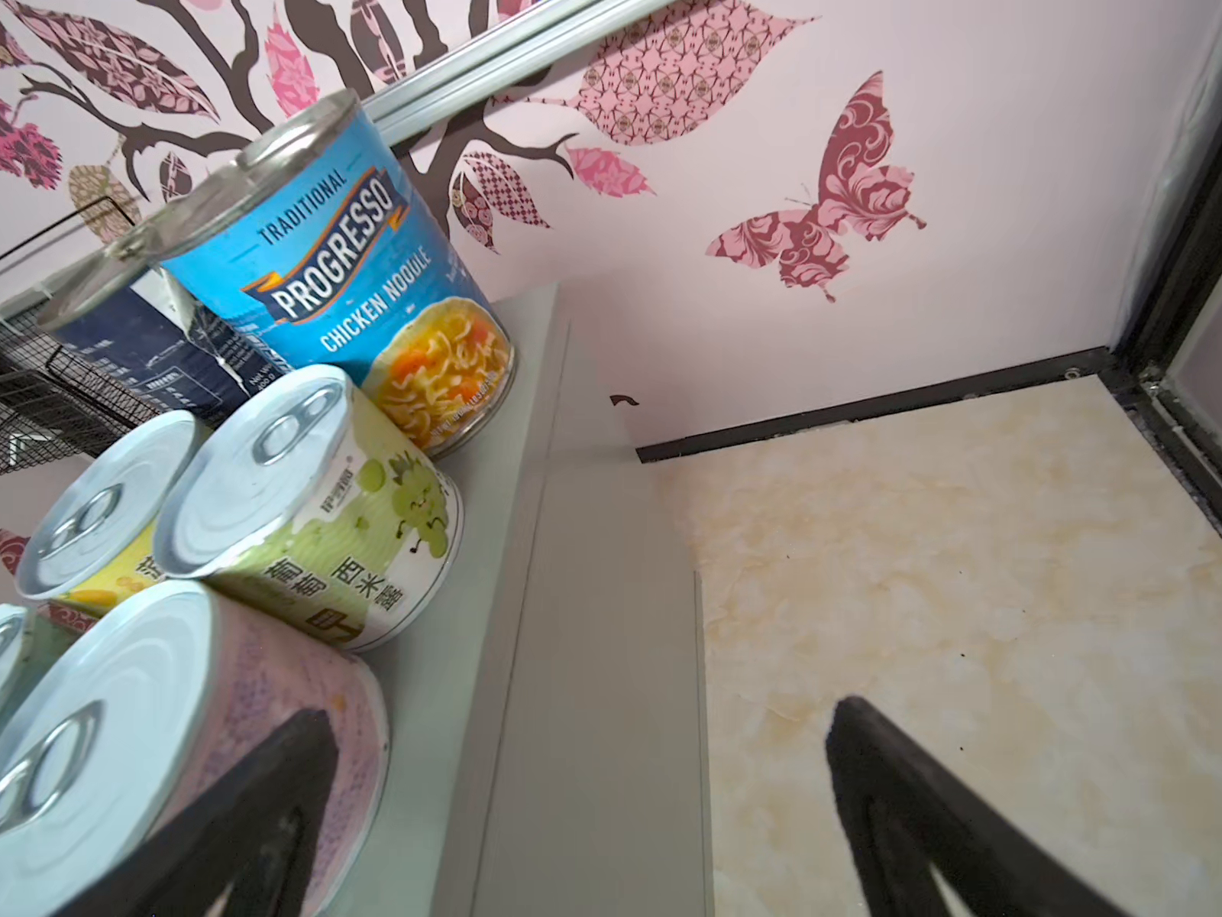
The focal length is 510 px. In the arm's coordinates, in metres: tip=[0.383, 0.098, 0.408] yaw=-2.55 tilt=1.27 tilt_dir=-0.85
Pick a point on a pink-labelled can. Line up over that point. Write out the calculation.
Pink-labelled can: pixel (199, 738)
Spot straight below the gripper: (795, 910)
Gap right in the image: about -0.079 m
Gap up in the image: about 0.004 m
Image right, in the arm's axes = (cos(yaw), sin(yaw)) = (cos(-2.55), sin(-2.55)) = (-0.830, -0.558)
Image up, in the arm's axes = (-sin(yaw), cos(yaw)) = (0.558, -0.830)
Move = gap right * image right + gap up * image up = -0.079 * (-0.830, -0.558) + 0.004 * (0.558, -0.830) = (0.068, 0.041) m
Target = tip + move = (0.383, 0.098) + (0.068, 0.041) = (0.451, 0.139) m
Length of the move = sqrt(0.068^2 + 0.041^2) = 0.079 m
Lined up already (within 0.02 m)? 0.079 >= 0.02, so no
